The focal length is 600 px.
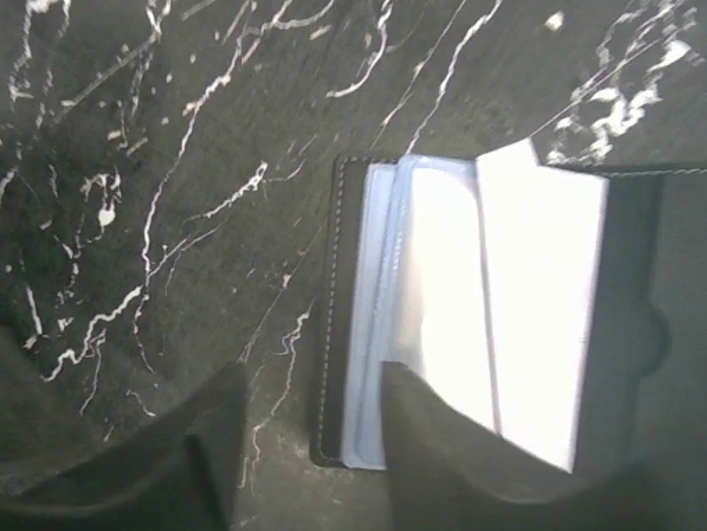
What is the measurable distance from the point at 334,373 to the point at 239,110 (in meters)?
0.10

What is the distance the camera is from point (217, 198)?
8.13 inches

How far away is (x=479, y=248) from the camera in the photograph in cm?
19.4

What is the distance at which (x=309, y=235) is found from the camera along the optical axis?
8.00 inches

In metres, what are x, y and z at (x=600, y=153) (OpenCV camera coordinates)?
(0.077, -0.035, 0.194)

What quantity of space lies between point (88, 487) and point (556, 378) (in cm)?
15.6

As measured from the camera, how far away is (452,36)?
200mm

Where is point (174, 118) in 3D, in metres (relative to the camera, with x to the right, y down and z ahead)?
(-0.062, -0.051, 0.208)

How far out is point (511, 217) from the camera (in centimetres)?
19.4

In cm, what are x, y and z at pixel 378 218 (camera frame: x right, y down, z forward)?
(0.8, -1.5, 19.9)

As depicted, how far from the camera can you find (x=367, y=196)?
199 mm

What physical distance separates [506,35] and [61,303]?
0.18 meters

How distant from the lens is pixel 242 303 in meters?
0.20

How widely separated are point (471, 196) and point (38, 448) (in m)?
0.14

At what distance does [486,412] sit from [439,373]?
19 millimetres

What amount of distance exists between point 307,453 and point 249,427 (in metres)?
0.02

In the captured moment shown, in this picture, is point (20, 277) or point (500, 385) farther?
point (20, 277)

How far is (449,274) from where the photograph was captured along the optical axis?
19.5 centimetres

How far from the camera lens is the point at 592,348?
0.19 m

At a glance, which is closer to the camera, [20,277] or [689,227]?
[689,227]
